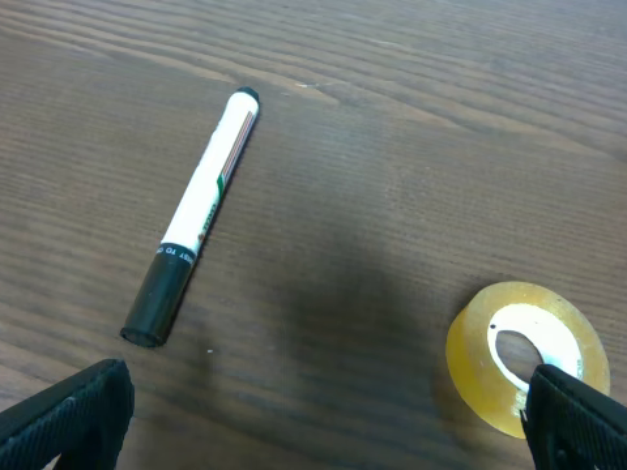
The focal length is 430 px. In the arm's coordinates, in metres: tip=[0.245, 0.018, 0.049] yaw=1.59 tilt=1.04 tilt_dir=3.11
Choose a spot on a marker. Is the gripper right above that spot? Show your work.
Marker: at (146, 328)
Going straight down, the gripper lands at: (303, 432)
Gap right in the image ≈ -0.058 m
Gap up in the image ≈ 0.031 m
Image right, in the arm's axes = (cos(yaw), sin(yaw)) = (cos(1.59), sin(1.59)) = (-0.019, 1.000)
Image up, in the arm's axes = (-sin(yaw), cos(yaw)) = (-1.000, -0.019)
Move = gap right × image right + gap up × image up = -0.058 × (-0.019, 1.000) + 0.031 × (-1.000, -0.019) = (-0.030, -0.059) m
Goal = tip + move = (0.245, 0.018) + (-0.030, -0.059) = (0.215, -0.041) m
Distance to move = √((-0.030)² + (-0.059)²) = 0.066 m
Lined up (within 0.02 m)? 0.066 ≥ 0.02, so no
